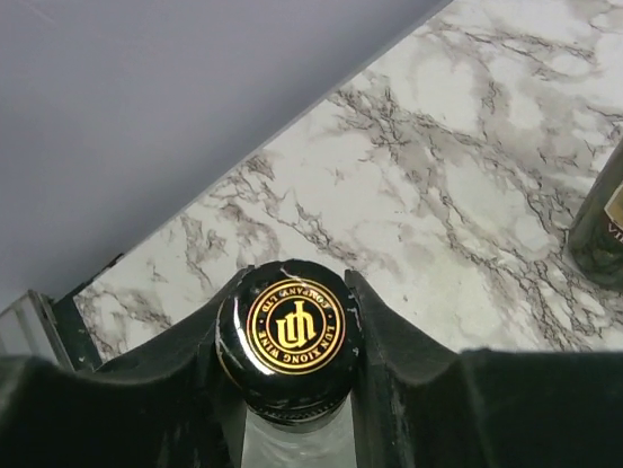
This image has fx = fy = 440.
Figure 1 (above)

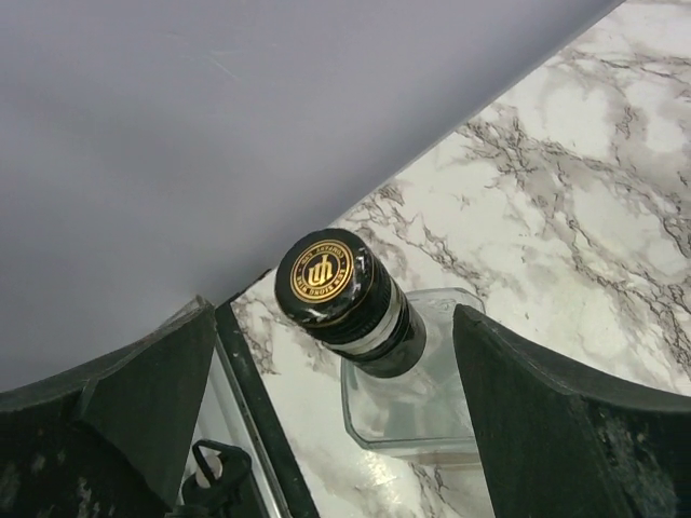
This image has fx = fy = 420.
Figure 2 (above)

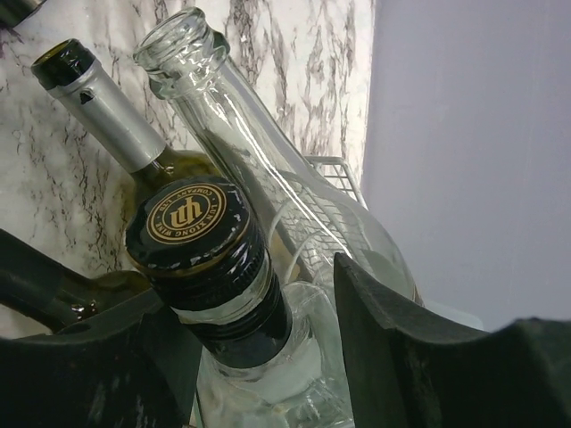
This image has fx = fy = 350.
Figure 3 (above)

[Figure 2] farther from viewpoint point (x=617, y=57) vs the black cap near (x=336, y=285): Point (x=617, y=57)
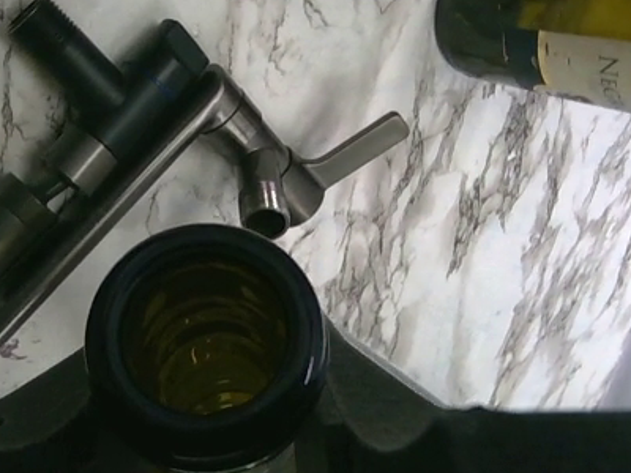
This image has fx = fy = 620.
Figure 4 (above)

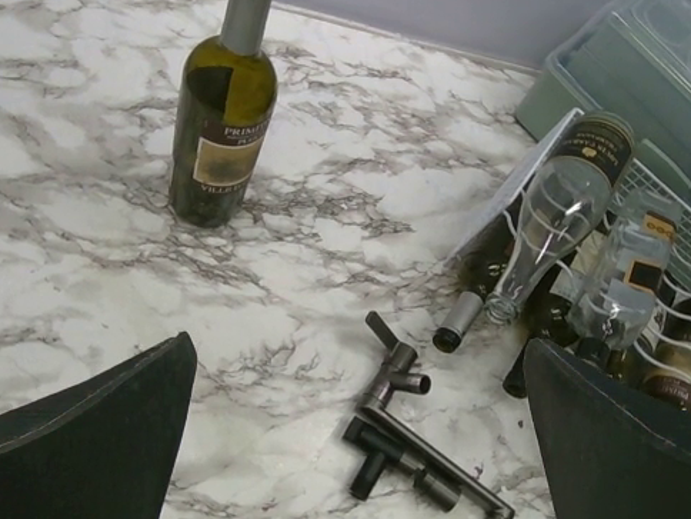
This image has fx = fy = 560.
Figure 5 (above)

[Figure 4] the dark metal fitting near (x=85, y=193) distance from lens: 22.6 cm
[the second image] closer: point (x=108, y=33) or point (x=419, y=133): Point (x=108, y=33)
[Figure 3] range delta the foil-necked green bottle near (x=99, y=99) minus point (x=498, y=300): -34.2 cm
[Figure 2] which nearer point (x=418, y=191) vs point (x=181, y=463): Point (x=181, y=463)
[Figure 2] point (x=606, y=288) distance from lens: 34.1 cm
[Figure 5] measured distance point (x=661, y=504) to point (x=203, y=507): 46.7 cm
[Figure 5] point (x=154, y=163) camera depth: 60.8 cm
